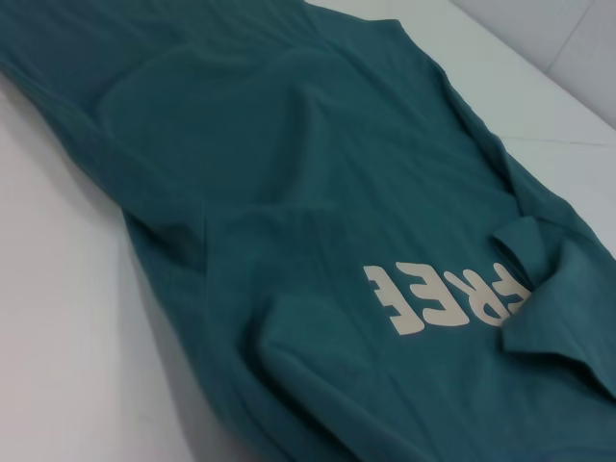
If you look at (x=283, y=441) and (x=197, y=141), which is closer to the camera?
(x=283, y=441)

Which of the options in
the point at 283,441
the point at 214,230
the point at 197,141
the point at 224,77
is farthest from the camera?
the point at 224,77

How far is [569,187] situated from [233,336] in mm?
471

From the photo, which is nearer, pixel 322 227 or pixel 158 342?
pixel 158 342

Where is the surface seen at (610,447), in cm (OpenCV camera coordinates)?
(17.0, 11.8, 32.6)

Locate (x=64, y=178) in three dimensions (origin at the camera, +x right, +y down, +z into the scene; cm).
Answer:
(-13.1, -3.1, 32.6)

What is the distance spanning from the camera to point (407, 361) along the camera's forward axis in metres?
0.313

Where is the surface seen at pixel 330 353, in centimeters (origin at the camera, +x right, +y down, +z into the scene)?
(1.4, 5.8, 28.5)

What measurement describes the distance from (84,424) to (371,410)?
0.411 ft

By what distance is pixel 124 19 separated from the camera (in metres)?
0.498

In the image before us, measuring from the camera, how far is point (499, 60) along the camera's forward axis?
915mm

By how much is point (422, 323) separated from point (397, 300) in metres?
0.020

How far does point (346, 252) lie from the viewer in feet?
1.169

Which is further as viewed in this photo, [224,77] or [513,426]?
[224,77]

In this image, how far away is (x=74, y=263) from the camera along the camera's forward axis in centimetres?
28.3

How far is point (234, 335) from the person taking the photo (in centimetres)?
27.2

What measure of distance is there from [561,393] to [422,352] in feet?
0.301

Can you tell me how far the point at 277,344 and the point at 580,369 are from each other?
0.681 ft

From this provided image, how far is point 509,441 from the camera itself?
0.984ft

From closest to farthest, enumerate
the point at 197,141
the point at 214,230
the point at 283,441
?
the point at 283,441
the point at 214,230
the point at 197,141

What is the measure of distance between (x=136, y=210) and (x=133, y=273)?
3.9 centimetres

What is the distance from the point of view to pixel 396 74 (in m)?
0.665

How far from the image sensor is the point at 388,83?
2.049 feet
